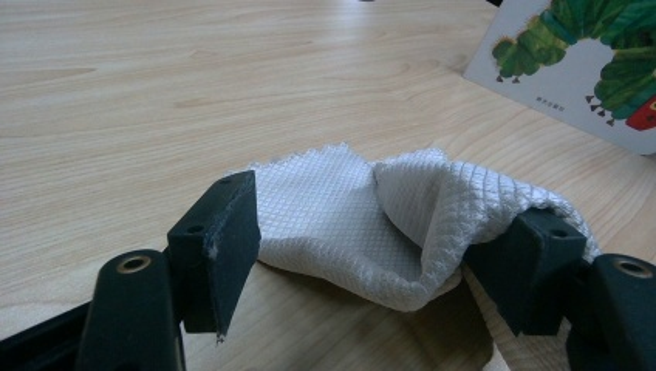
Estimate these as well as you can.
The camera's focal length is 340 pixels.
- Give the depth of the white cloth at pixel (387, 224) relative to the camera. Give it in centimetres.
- 16.7 cm
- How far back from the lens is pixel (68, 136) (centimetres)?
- 17.9 cm
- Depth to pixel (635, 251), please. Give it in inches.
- 8.3 in
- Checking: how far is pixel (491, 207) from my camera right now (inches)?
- 3.3 in
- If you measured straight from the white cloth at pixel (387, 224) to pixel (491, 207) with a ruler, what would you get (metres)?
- 0.086 m
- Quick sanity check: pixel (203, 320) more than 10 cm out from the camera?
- no
